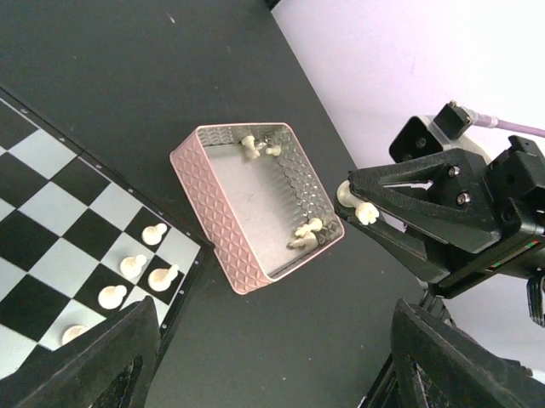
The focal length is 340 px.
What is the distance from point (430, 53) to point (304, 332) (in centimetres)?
53.2

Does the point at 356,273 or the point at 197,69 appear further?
the point at 356,273

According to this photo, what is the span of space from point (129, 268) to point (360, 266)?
37.1cm

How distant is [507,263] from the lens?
0.614ft

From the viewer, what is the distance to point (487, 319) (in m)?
0.636

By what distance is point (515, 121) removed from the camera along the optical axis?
54.4cm

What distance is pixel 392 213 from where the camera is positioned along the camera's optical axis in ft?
0.598

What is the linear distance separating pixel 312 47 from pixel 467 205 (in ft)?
2.130

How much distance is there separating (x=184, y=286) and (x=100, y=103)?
0.196 m

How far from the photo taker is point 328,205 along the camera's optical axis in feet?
1.462

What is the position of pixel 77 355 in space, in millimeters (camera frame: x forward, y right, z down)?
(62, -37, 28)

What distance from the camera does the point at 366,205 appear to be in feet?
0.595

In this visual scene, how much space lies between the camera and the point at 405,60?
623 mm

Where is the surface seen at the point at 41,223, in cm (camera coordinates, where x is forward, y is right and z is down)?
(22.8, -16.1, 1.2)

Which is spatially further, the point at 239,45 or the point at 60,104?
the point at 239,45

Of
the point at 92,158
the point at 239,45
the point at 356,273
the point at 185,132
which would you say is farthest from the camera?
the point at 239,45

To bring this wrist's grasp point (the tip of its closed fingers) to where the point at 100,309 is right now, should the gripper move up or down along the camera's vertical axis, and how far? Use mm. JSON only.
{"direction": "down", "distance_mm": 40}

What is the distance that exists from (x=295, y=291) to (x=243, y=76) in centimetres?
33.8

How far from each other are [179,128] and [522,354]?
71.6 centimetres

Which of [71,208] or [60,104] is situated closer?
[71,208]

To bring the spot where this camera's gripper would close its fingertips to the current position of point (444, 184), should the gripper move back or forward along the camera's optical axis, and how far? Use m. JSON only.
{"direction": "forward", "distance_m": 0.105}

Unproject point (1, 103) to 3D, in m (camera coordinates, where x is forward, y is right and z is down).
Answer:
(0.244, -0.201, -0.076)

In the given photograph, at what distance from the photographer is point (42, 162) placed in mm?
246

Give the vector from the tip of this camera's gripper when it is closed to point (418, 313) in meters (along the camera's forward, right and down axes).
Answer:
(-0.013, 0.035, -0.006)

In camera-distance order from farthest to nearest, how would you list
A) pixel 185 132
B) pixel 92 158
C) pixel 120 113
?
pixel 185 132 > pixel 120 113 > pixel 92 158

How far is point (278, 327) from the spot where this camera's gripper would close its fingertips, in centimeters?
28.0

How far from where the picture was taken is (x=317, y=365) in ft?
1.223
